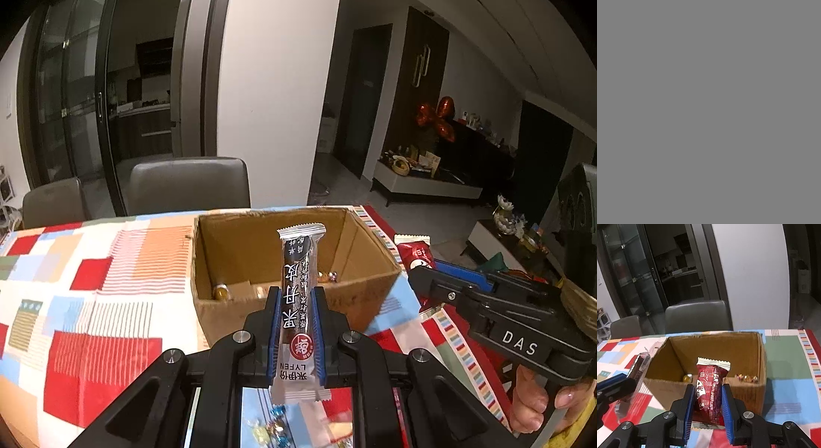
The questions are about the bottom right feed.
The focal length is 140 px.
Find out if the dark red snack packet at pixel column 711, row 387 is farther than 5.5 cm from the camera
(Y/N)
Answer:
Y
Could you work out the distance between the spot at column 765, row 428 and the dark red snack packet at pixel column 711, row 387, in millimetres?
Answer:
58 mm
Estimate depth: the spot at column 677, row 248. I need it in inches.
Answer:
122.1 in
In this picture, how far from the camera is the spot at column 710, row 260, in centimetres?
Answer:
123.4 cm
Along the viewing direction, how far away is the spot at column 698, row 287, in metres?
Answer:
3.327 m
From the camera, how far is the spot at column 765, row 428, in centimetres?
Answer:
6.0 cm
